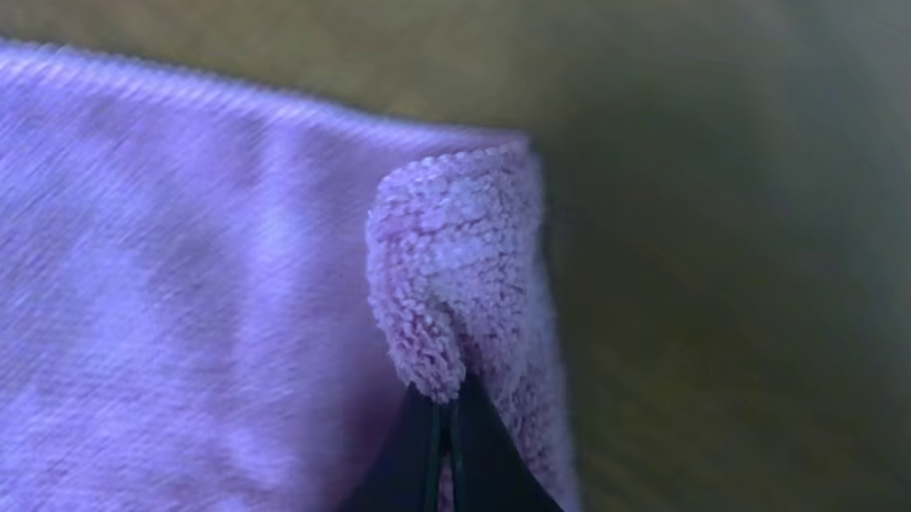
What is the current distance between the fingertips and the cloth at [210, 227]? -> Distance is 60mm.
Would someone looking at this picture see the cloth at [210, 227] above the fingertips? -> Yes.
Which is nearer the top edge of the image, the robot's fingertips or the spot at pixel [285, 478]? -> The robot's fingertips are closer to the top edge than the spot at pixel [285, 478].
